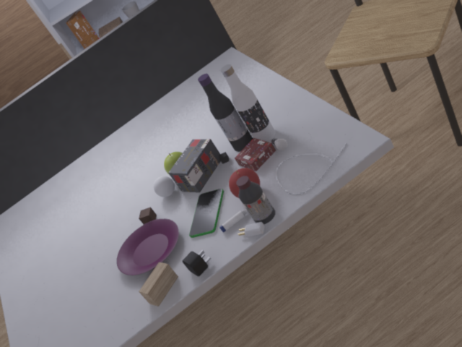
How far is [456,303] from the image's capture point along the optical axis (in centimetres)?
195.6

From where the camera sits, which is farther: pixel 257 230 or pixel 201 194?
pixel 201 194

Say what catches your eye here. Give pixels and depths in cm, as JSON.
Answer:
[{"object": "box", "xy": [255, 154], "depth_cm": 161.1}, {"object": "marker", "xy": [233, 220], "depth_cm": 148.4}]

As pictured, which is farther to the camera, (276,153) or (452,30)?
(452,30)

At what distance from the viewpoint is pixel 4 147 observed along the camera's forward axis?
6.590ft

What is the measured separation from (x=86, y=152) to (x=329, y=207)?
0.983 meters

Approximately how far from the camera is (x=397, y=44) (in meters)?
2.283

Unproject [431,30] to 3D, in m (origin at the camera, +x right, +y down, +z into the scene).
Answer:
(0.708, -0.504, 2.245)

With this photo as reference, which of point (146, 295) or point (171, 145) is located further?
point (171, 145)

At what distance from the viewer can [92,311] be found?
59.38 inches

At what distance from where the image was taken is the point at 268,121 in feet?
5.458

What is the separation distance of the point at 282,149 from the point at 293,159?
0.160 feet

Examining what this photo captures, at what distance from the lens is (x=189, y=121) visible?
195.3 cm

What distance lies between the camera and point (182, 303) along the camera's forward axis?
4.594 feet

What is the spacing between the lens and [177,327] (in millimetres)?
2443

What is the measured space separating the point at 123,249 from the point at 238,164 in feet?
1.194

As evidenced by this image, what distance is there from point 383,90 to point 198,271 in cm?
180.5

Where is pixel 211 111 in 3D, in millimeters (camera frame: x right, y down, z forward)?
(-49, -159, 1635)
